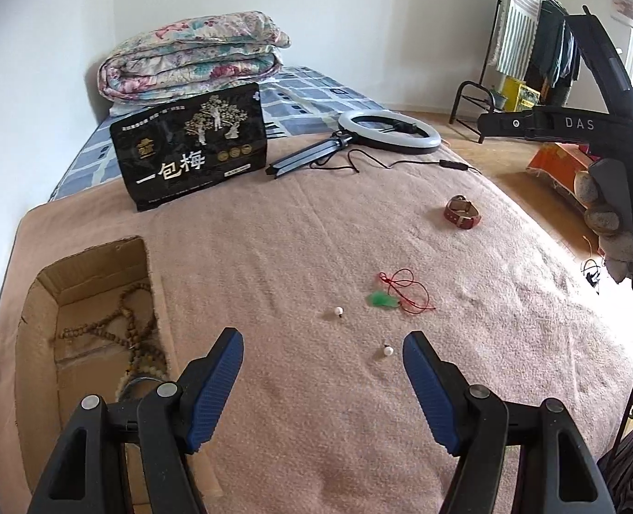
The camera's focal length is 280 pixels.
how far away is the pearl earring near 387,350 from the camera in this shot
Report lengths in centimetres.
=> Approximately 25 cm
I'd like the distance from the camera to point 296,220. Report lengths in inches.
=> Approximately 15 in
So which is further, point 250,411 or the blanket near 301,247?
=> The blanket near 301,247
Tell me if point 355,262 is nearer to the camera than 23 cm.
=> No
